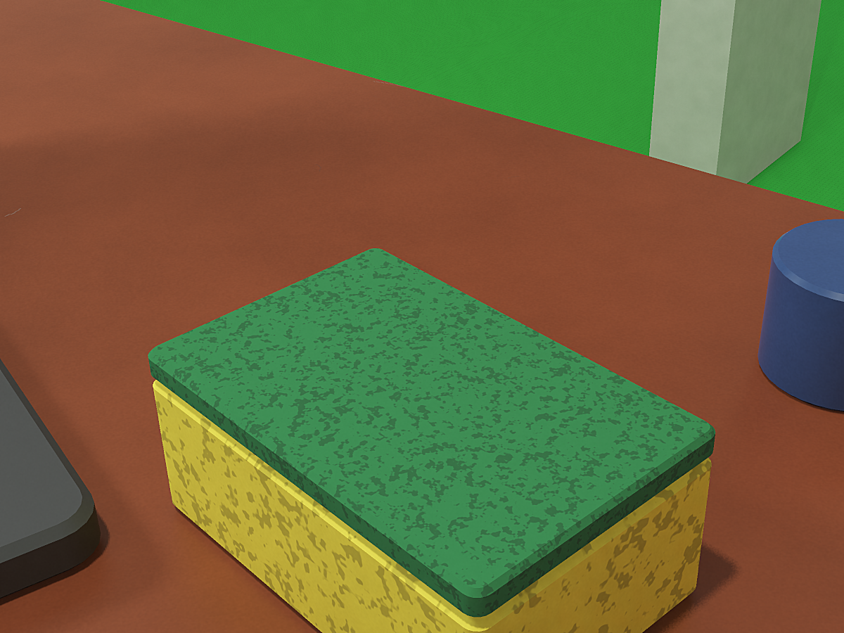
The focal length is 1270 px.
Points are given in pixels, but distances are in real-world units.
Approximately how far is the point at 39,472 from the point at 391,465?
3.36 inches

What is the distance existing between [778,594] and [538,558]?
0.069 metres

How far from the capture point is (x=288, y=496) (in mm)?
221

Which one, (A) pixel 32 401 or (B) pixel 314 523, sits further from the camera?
(A) pixel 32 401

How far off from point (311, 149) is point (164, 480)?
16.9 cm

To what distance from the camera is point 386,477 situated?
0.692 ft

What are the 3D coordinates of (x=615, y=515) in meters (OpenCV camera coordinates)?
(0.032, 0.032, 0.206)

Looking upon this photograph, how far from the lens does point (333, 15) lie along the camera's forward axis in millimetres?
3199

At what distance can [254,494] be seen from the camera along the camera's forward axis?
0.759 feet

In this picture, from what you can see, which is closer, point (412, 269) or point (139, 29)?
point (412, 269)

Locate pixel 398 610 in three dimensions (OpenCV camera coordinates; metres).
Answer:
(-0.004, 0.048, 0.207)

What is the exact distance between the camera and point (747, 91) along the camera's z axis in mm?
2212

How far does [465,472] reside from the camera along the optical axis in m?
0.211

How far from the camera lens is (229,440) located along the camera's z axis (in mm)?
232

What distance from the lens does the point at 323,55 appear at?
2.967 meters

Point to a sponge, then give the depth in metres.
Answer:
(429, 461), 0.214 metres

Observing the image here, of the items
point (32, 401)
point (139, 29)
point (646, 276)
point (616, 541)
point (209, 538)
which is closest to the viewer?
point (616, 541)

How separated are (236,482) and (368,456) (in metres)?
0.033
